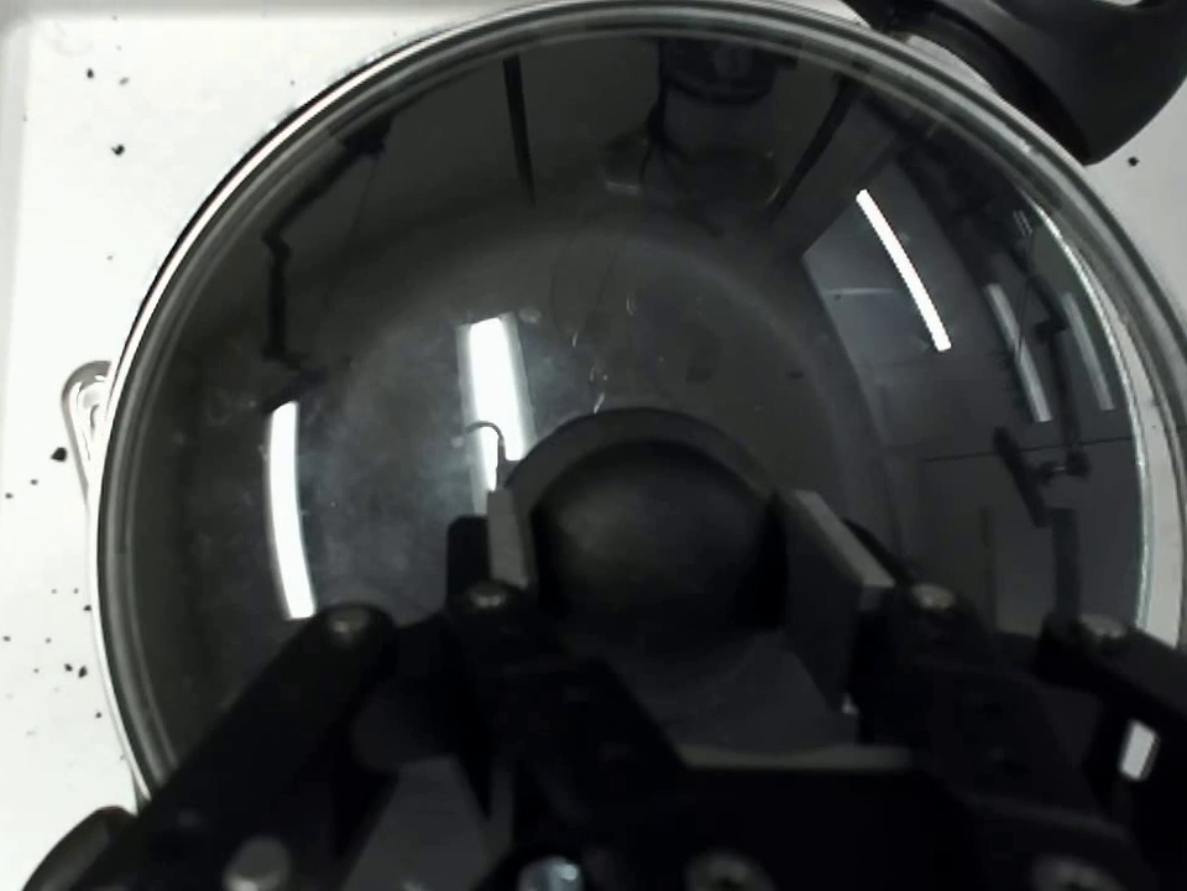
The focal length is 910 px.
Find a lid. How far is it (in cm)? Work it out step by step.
Position in the image: (684, 208)
Edges: (112, 423), (1163, 299)
Size in the image = √((1163 - 112)² + (423 - 299)²) = 1058 px
Real size ≈ 23.4 cm
Depth = focal length · real size / size in the image = 910 · 23.4 / 1058 = 20.1 cm
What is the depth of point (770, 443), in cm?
20.9
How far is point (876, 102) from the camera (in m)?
0.206
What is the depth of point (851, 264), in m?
0.213
